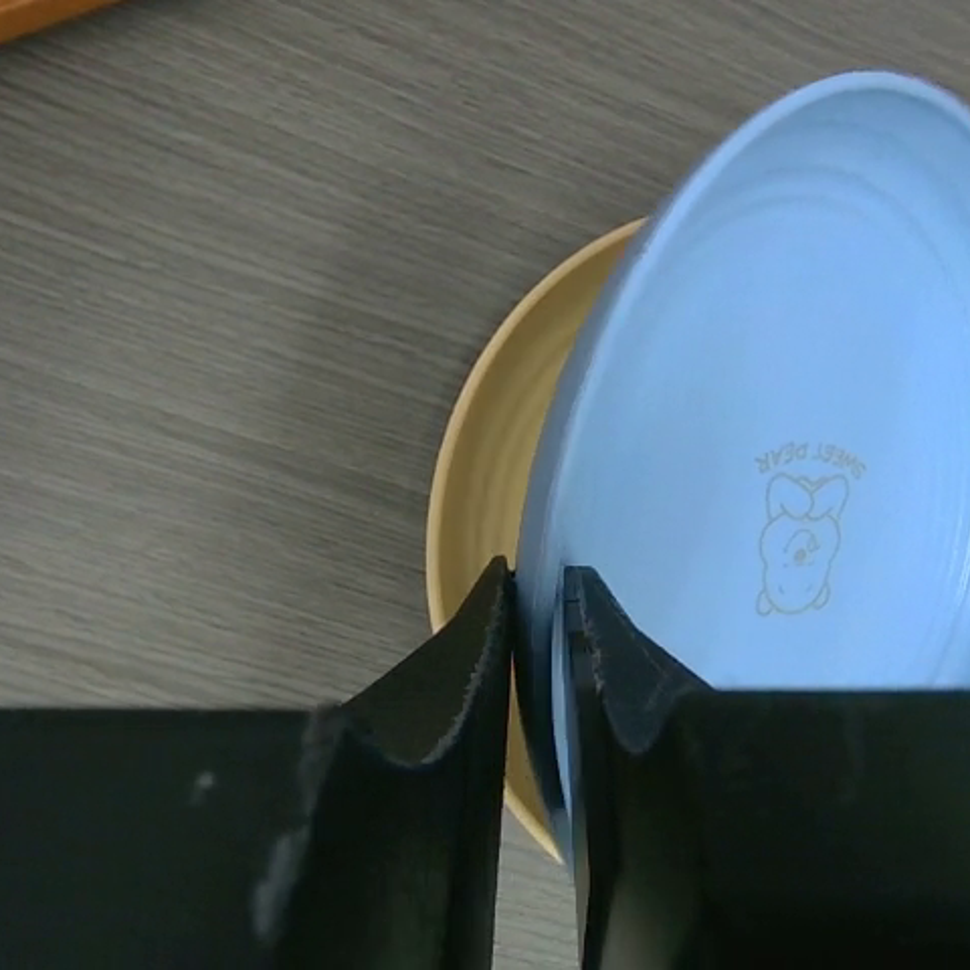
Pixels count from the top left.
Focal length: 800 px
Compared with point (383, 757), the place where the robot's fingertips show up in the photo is higher.
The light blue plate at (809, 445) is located 3.2in from the end effector's fingertips.
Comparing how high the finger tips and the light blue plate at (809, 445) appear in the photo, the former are lower.
